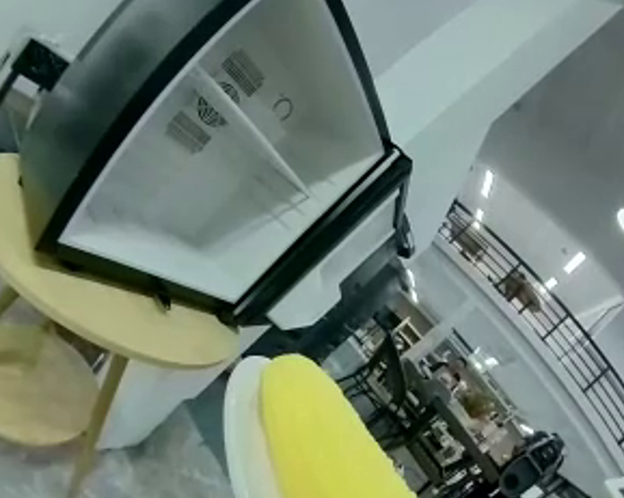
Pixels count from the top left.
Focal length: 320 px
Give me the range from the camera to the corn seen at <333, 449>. About 120 millimetres
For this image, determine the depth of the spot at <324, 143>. About 700 millimetres
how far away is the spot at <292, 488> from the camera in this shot About 103 millimetres
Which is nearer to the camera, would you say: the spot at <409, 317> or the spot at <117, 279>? The spot at <117, 279>
